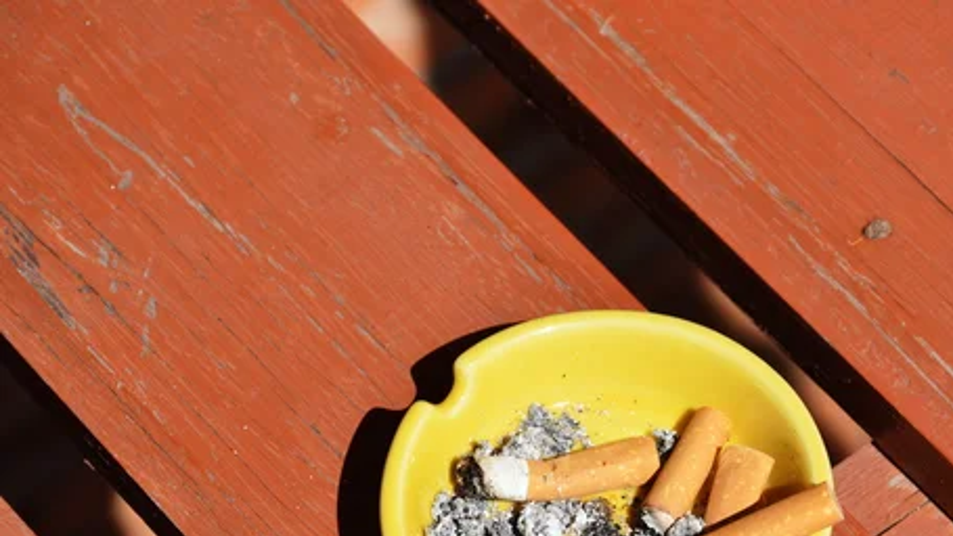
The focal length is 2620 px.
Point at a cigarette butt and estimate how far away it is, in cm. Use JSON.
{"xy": [572, 472], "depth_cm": 50.3}
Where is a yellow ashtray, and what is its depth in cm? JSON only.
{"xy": [608, 407], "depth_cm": 52.5}
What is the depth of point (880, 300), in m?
0.538
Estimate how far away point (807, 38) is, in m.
0.569
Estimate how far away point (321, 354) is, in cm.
52.5
